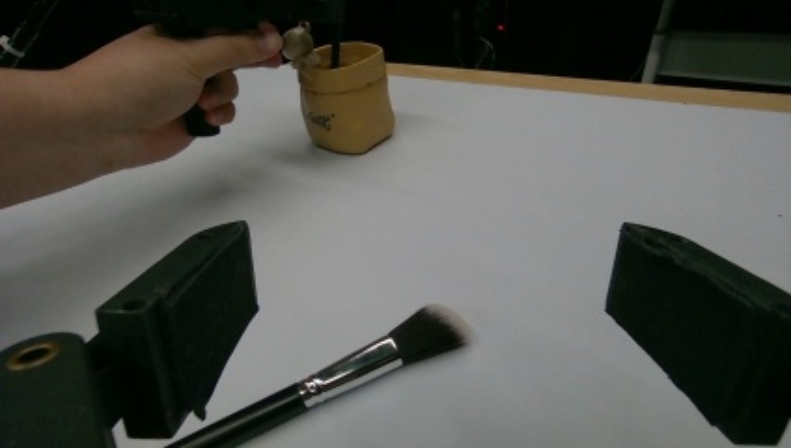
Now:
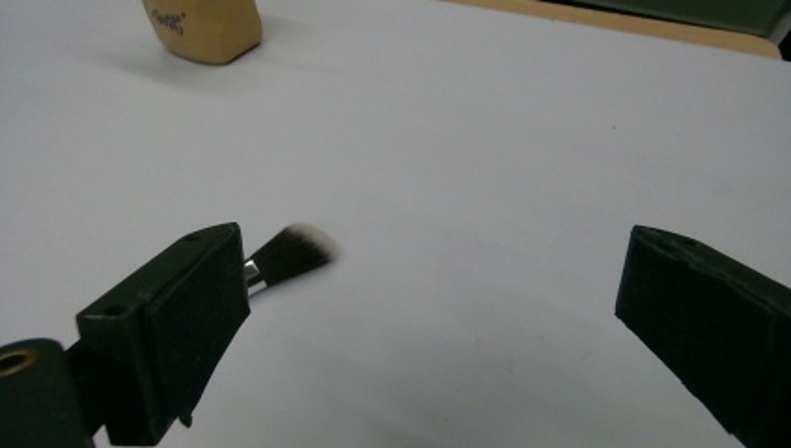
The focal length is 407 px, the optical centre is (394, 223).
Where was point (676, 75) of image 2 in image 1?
out of view
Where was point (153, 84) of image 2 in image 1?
[303, 172]
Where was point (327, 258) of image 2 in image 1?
[463, 341]
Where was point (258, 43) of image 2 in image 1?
[390, 136]
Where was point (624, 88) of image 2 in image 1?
[787, 171]
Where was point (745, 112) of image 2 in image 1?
out of view
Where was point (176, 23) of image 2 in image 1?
[326, 122]
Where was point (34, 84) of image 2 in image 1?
[214, 173]
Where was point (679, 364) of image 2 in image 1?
on the gripper
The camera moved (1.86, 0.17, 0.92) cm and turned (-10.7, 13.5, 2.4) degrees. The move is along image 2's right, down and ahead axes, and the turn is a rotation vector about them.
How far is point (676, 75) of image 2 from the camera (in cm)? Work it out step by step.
Same point in image 1: out of view, so can't triangulate
Depth: about 30.0 cm
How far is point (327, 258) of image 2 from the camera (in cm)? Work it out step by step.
Same point in image 1: (463, 341)
Lens distortion: small
With the camera's turn undone = (463, 341) rotated by (10.7, -13.5, -2.4) degrees = (369, 260)
Disparity in x = 369 - 327 = 42 px
Pixels from centre = 369 - 394 = -25 px
Depth = (focal length * move right - pixels from centre * move ahead) / disparity = (407 * 1.86 - (-25) * 0.92) / 42 = (757.02 - (-23)) / 42 = 780.02 / 42 = 18.6 cm
